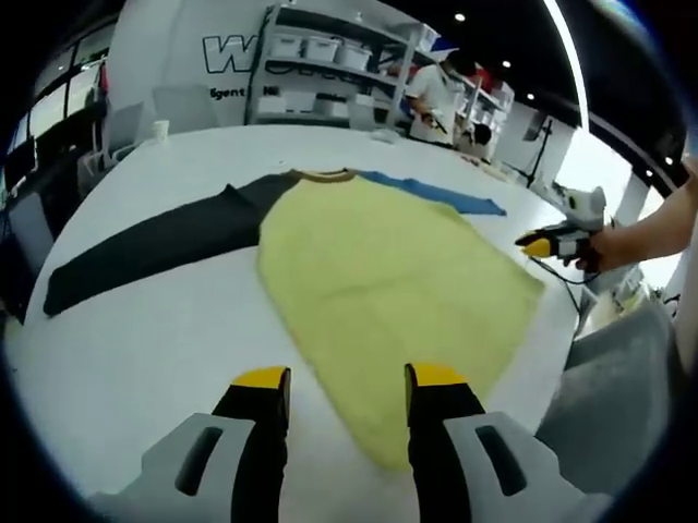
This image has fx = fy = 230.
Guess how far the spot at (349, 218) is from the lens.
0.306 metres.
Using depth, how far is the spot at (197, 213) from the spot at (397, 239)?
0.264 metres.
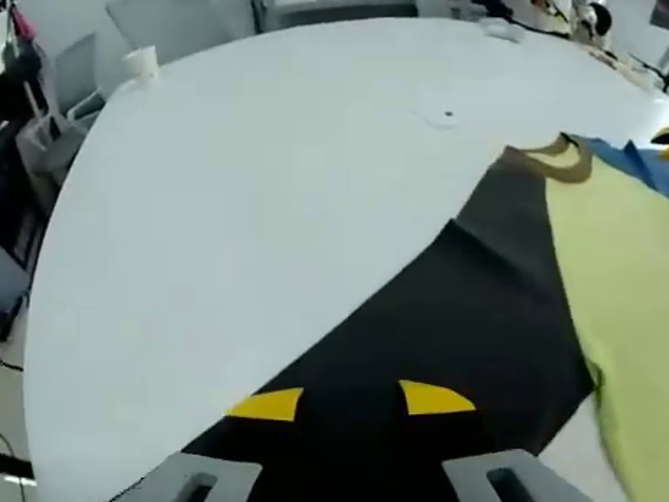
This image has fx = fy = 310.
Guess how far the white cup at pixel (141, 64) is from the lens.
0.427 metres.
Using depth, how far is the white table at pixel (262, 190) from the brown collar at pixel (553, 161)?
0.277 metres.
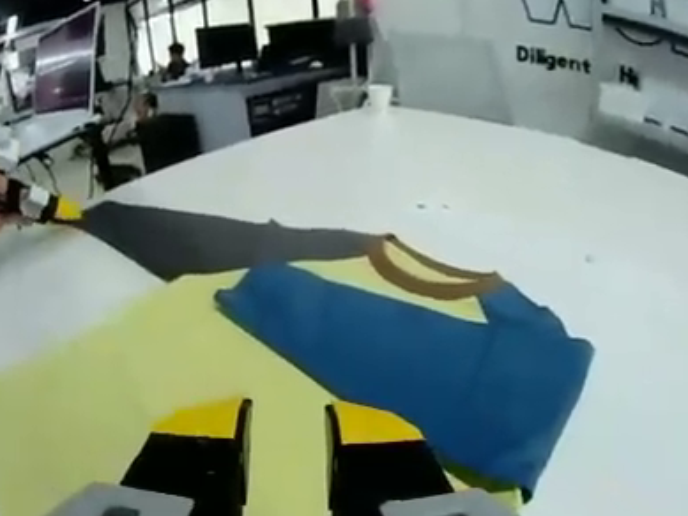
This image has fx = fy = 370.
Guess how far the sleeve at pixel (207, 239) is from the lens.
0.416 metres.
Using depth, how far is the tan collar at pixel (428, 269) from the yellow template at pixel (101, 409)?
0.309 metres.
